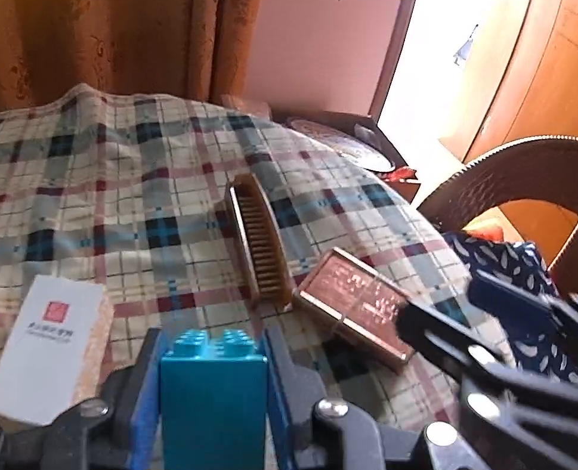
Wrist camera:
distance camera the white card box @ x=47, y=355 Approximately 5 in
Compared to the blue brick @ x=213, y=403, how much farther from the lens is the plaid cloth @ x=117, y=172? Approximately 6 in
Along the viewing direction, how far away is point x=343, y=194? Approximately 10 in
